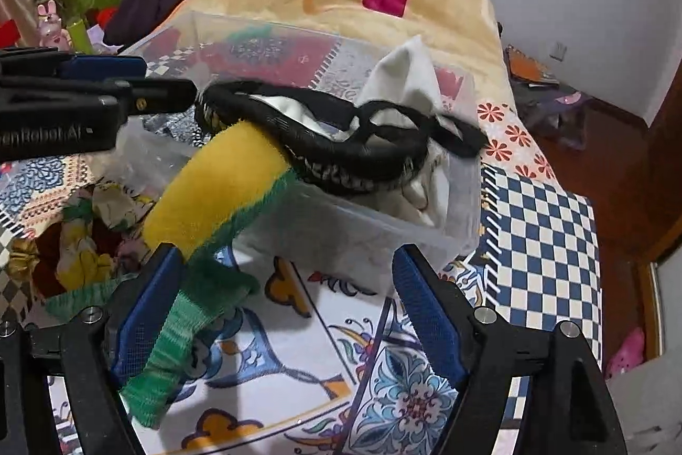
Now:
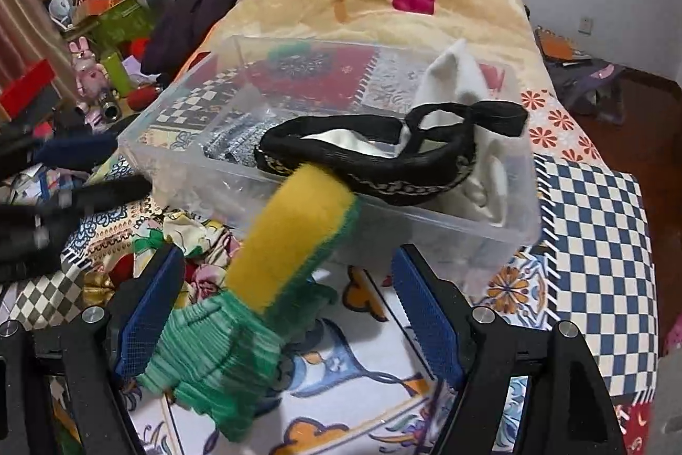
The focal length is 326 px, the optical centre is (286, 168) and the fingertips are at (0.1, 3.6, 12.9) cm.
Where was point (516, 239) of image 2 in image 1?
[454, 247]
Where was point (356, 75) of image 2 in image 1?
[312, 66]
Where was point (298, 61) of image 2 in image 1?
[255, 46]
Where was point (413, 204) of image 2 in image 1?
[346, 197]
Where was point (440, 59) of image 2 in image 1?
[393, 54]
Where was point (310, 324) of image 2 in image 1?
[228, 312]
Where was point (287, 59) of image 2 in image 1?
[245, 42]
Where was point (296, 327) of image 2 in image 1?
[213, 314]
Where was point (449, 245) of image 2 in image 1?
[382, 246]
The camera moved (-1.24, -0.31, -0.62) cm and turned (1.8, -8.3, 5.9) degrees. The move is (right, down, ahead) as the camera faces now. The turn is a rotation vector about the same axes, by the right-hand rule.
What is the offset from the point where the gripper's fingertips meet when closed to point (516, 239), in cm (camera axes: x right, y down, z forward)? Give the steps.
Same point in image 1: (454, 247)
Lens distortion: too large to triangulate
Depth ≈ 11.1 cm
Right of the camera ≈ 9.8 cm
Down from the camera ≈ 3.0 cm
Offset = (right, down, depth) − fingertips = (9.8, 3.0, 11.1) − (0.1, 3.6, 12.9) = (9.7, -0.6, -1.8) cm
If I closed now, would that point be between the fingertips? no
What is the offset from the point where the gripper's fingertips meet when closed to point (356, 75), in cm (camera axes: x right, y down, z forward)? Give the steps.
Same point in image 1: (312, 66)
Lens distortion: too large to triangulate
Depth ≈ 26.9 cm
Right of the camera ≈ 6.1 cm
Down from the camera ≈ -8.0 cm
Offset = (right, down, depth) − fingertips = (6.1, -8.0, 26.9) − (0.1, 3.6, 12.9) = (6.0, -11.6, 14.0) cm
If I closed now, would that point be between the fingertips? no
